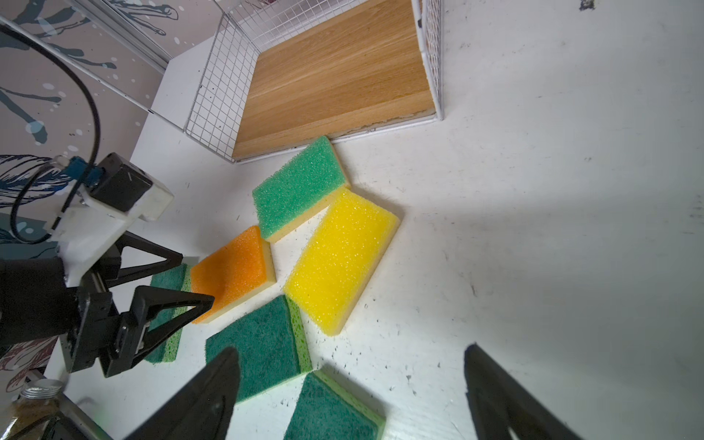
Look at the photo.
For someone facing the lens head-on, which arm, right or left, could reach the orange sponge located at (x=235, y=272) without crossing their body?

right

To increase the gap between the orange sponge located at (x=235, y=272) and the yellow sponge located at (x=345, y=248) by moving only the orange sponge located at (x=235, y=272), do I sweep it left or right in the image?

left

